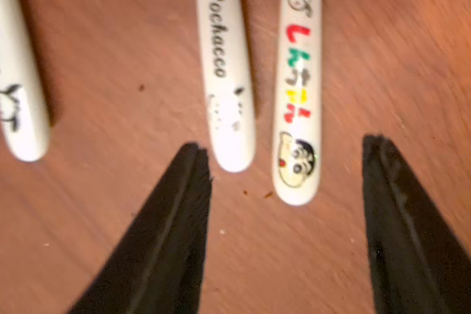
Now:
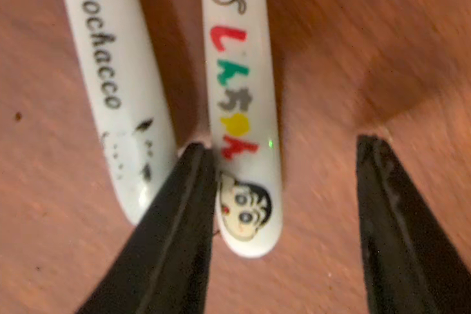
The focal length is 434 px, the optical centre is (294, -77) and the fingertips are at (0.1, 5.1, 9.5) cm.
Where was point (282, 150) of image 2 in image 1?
[323, 124]
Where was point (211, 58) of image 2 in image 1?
[284, 47]
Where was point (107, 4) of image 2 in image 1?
[224, 6]
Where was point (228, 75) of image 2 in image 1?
[295, 59]
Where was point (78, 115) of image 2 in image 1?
[184, 90]
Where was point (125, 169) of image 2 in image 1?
[222, 122]
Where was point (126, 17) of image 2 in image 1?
[233, 16]
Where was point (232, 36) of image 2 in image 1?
[300, 32]
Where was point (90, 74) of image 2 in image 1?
[207, 52]
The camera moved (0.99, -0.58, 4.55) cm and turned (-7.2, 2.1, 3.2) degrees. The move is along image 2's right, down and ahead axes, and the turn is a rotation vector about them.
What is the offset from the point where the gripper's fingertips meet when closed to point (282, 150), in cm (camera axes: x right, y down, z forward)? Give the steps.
In image 1: (323, 124)
Lens distortion: small
Corrected for the turn = (323, 124) rotated by (7.2, -2.1, -3.2) degrees = (315, 59)
Parallax in y = 59 - 150 = -91 px
Pixels from centre = 59 - (-77) = 136 px
Depth = (focal length * move down - pixels from centre * move ahead) / parallax = (434 * (-0.58) - 136 * 4.55) / (-91) = (-251.72 - 618.8) / (-91) = -870.52 / (-91) = 9.6 cm
Right of the camera: about -0.3 cm
Down from the camera: about 4.7 cm
Offset = (right, down, depth) - fingertips = (-0.3, 4.7, 9.6) - (0.1, 5.1, 9.5) = (-0.4, -0.4, 0.1) cm
Between the fingers? yes
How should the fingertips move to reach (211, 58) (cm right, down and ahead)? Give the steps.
In image 1: (284, 47)
Lens distortion: small
Corrected for the turn = (284, 47) rotated by (7.2, -2.1, -3.2) degrees = (274, -9)
Parallax in y = -9 - 58 = -67 px
Pixels from centre = -9 - (-77) = 68 px
Depth = (focal length * move down - pixels from centre * move ahead) / parallax = (434 * (-0.58) - 68 * 4.55) / (-67) = (-251.72 - 309.4) / (-67) = -561.12 / (-67) = 8.4 cm
Right of the camera: about -1.6 cm
Down from the camera: about 2.4 cm
Offset = (right, down, depth) - fingertips = (-1.6, 2.4, 8.4) - (0.1, 5.1, 9.5) = (-1.7, -2.7, -1.1) cm
Between the fingers? no
